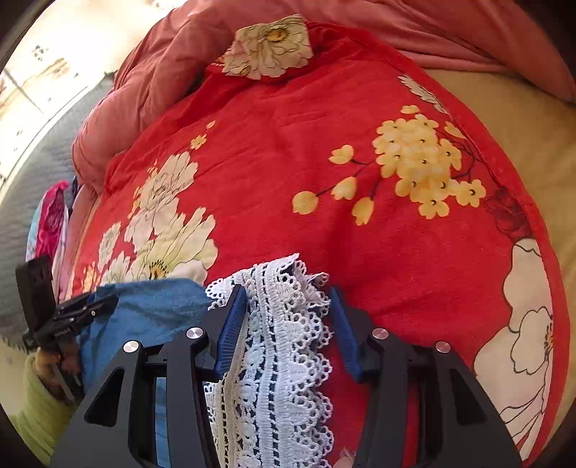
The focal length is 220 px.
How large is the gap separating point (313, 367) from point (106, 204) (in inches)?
26.66

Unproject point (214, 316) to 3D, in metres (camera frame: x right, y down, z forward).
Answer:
(-0.030, 0.034, 0.085)

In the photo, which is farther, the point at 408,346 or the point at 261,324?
the point at 261,324

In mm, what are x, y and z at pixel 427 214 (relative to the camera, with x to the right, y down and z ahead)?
(74, -11, 98)

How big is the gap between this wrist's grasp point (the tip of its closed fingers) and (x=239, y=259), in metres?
0.044

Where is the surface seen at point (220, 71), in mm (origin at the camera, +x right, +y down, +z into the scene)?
(-110, -281, 286)

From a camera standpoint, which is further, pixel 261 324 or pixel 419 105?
pixel 419 105

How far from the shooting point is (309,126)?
0.169 metres

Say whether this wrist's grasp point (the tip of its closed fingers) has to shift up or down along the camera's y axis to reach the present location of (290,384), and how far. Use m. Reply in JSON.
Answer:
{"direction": "down", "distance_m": 0.025}

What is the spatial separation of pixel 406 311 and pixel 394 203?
5.8 cm

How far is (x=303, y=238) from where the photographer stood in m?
0.129

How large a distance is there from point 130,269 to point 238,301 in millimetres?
224

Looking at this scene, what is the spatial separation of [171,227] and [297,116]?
0.574 ft

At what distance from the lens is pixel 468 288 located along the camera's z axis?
71 millimetres

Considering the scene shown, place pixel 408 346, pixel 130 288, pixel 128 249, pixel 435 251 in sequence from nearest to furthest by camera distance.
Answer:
pixel 408 346
pixel 435 251
pixel 130 288
pixel 128 249

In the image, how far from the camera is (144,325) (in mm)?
153

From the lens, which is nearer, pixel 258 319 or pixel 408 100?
pixel 258 319

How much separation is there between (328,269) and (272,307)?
36 mm

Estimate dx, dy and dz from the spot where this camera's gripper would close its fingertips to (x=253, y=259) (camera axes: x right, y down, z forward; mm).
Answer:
(-22, -21, 13)

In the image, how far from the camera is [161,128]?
0.383 m

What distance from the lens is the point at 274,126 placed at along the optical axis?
0.193 meters

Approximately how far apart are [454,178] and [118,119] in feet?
2.276

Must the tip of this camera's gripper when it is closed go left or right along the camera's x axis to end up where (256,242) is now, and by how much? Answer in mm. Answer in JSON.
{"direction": "left", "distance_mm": 20}

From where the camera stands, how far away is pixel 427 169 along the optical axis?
0.352 feet

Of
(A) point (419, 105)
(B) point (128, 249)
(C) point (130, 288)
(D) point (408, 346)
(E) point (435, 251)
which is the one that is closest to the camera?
(D) point (408, 346)

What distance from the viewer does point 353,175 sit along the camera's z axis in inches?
5.10

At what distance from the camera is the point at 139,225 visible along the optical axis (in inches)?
10.76
